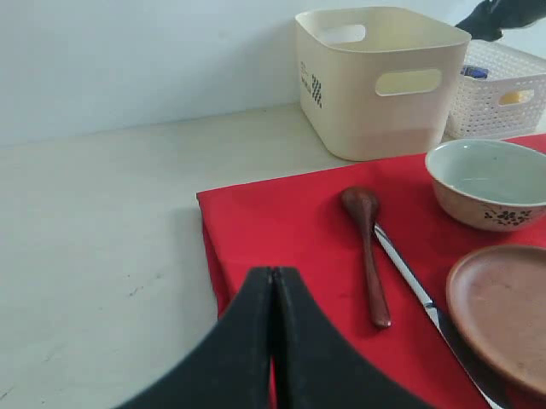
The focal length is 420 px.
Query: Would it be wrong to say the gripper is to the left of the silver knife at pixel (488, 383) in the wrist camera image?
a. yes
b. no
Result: b. no
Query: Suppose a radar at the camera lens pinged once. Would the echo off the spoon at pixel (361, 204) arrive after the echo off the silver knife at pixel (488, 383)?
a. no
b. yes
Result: b. yes
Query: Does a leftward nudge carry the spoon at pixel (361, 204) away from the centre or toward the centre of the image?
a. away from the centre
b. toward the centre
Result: b. toward the centre
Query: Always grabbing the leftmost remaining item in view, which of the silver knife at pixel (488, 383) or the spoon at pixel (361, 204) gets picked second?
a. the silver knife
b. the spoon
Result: a. the silver knife
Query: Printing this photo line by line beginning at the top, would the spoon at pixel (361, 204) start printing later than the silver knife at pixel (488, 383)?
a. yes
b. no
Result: b. no
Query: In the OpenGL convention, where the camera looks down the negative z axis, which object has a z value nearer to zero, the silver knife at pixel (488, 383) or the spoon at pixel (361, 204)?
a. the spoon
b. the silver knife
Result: b. the silver knife
